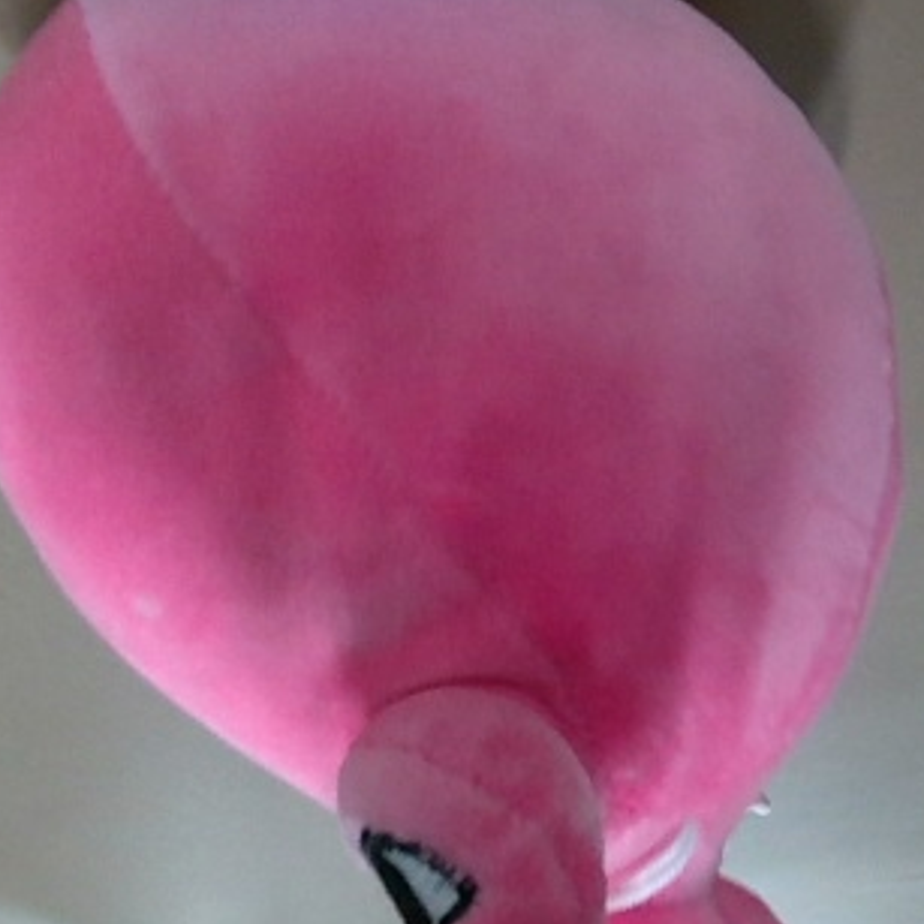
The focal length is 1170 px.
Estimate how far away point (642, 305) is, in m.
0.157
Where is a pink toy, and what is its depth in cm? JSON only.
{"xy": [419, 329], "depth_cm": 14.5}
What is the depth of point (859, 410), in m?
0.177
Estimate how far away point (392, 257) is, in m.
0.146
